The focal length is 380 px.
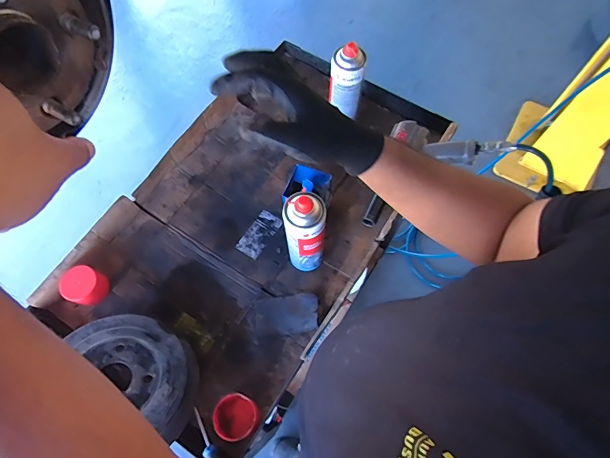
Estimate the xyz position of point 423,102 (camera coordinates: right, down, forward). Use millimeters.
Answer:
(734, -785, 2343)

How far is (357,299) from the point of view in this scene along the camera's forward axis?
58.75 inches

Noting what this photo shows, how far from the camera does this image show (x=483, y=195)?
42.5cm

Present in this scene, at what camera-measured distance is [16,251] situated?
1.643m

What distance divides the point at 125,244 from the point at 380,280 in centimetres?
105.6

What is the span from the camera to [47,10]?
0.291 meters

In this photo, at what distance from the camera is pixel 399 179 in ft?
1.365

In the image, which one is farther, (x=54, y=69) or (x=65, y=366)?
(x=54, y=69)

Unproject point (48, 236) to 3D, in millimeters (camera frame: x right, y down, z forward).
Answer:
(-1143, 35, 1686)

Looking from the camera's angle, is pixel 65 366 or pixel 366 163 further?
pixel 366 163

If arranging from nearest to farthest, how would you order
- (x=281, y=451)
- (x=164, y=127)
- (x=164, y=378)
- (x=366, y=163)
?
(x=366, y=163) → (x=164, y=378) → (x=281, y=451) → (x=164, y=127)

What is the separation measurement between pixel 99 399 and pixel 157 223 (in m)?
0.568

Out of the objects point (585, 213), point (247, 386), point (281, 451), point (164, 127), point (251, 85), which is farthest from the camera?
point (164, 127)

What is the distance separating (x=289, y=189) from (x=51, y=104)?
18.34 inches

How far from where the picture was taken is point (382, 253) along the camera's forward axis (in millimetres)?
1579

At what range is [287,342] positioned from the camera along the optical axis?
26.65 inches

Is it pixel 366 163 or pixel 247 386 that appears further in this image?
pixel 247 386

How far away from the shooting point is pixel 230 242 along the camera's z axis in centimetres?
75.8

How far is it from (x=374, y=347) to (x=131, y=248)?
560 millimetres

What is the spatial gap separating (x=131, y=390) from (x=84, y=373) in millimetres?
374

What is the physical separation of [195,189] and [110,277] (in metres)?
0.239

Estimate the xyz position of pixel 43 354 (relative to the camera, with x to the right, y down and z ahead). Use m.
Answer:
(-0.160, 0.077, 0.231)

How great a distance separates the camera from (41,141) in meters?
0.206
